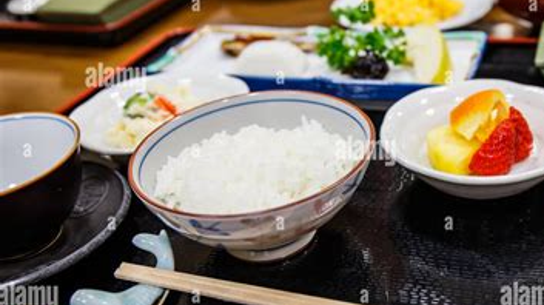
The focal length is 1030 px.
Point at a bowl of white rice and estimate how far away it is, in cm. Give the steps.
Pixel: (255, 170)
Edge pixels: (134, 191), (372, 148)
Apparent span = √((372 − 134)² + (191 − 148)²) = 242 px
Real span ≈ 12.3 cm
Depth = focal length × real span / apparent span = 1030 × 12.3 / 242 = 52.4 cm
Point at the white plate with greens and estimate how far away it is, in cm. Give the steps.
Pixel: (315, 65)
Edge pixels: (151, 65), (478, 65)
Apparent span = 478 − 151 = 327 px
Real span ≈ 22.7 cm
Depth = focal length × real span / apparent span = 1030 × 22.7 / 327 = 71.5 cm
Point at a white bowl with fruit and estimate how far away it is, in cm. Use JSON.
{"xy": [484, 136], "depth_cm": 54.5}
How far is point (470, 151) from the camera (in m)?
0.545
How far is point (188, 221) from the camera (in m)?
0.482
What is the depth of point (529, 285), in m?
0.501
